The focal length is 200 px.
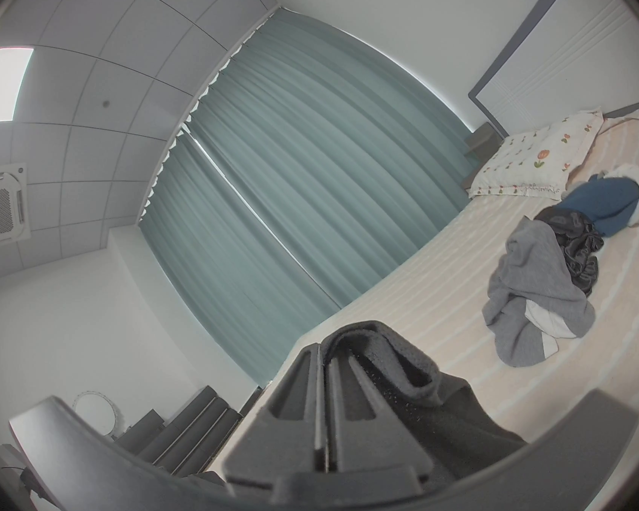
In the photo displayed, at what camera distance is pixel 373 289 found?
3.772 ft

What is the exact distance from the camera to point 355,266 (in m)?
1.505

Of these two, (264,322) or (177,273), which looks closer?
(264,322)

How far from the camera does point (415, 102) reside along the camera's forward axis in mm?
1103

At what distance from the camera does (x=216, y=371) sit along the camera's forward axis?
1.938m

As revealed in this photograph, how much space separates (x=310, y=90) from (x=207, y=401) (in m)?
3.133

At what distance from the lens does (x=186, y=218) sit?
188.2cm

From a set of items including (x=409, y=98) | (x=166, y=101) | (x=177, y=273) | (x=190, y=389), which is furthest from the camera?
(x=177, y=273)

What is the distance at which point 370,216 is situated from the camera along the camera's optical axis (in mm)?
1388

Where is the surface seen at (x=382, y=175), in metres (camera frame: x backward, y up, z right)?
(-1.294, 0.571, 0.456)

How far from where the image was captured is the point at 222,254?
1832mm

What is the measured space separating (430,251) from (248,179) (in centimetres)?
150.6

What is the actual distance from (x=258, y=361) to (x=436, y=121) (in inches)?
112.58

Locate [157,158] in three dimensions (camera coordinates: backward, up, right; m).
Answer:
(-1.730, 1.127, -1.936)

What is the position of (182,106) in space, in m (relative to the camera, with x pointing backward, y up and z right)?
(-1.452, 1.561, -1.468)

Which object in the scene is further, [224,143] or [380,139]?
[224,143]

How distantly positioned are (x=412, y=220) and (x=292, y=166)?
99.9 centimetres

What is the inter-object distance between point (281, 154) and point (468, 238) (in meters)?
1.416

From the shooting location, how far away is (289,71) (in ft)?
4.103

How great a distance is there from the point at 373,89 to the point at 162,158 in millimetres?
2397

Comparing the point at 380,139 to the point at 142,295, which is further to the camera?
the point at 142,295

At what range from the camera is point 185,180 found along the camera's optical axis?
5.853 ft

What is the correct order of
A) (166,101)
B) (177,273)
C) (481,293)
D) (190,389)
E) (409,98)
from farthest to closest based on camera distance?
(177,273) > (190,389) > (166,101) > (409,98) > (481,293)
